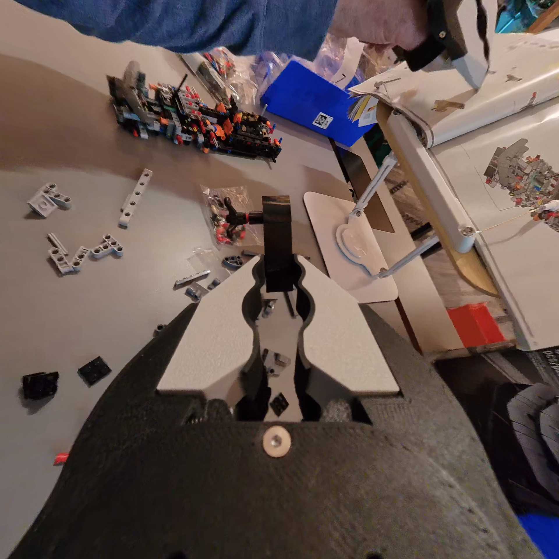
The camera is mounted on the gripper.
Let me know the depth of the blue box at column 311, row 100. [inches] 19.4 inches
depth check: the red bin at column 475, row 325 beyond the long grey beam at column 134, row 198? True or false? True
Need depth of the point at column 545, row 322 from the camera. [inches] 8.7 inches
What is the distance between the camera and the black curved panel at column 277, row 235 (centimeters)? 14.0 centimeters
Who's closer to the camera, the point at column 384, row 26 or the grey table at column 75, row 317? The grey table at column 75, row 317
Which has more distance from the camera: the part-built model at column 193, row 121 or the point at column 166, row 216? The part-built model at column 193, row 121
